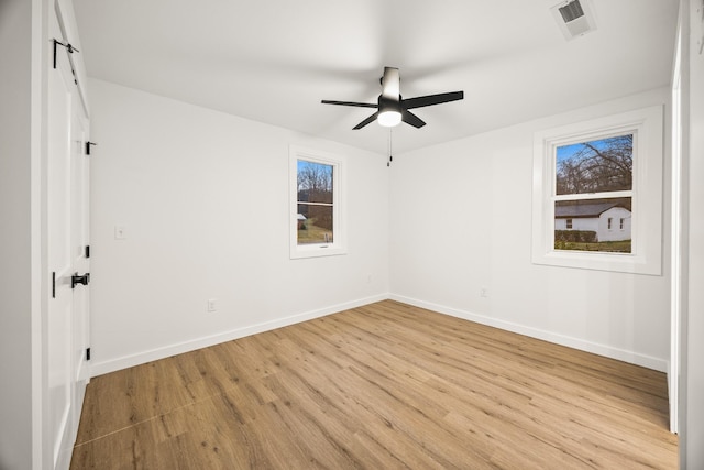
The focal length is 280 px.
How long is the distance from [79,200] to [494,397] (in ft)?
10.7

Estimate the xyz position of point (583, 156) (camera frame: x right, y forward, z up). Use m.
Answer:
(2.56, 3.12, 0.86)

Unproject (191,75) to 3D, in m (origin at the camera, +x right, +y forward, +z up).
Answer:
(-1.35, 2.38, 1.34)

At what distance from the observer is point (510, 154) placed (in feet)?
11.4

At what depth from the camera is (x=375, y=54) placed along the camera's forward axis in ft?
6.72

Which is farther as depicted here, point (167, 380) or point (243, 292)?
point (243, 292)

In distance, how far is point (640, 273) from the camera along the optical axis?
2.65 m

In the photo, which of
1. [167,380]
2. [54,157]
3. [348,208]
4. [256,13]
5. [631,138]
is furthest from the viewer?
[348,208]

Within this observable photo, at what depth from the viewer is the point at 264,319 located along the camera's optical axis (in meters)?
3.47

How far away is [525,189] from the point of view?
338 centimetres

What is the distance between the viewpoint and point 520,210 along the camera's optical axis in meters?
3.42

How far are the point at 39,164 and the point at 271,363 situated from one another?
2.27 m

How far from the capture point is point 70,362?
1572mm

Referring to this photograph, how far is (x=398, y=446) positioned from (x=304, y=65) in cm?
272

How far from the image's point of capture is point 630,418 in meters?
1.92

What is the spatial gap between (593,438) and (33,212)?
2962 millimetres

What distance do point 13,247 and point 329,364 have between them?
2.29 meters

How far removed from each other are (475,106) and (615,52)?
1077 mm

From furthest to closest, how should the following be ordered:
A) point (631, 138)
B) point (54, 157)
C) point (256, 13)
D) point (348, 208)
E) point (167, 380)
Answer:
point (348, 208), point (631, 138), point (167, 380), point (256, 13), point (54, 157)

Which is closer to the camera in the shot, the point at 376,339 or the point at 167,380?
the point at 167,380

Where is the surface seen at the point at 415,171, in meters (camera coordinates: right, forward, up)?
(1.02, 4.57, 1.03)

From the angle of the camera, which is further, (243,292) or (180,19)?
(243,292)

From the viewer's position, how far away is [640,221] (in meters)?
2.68
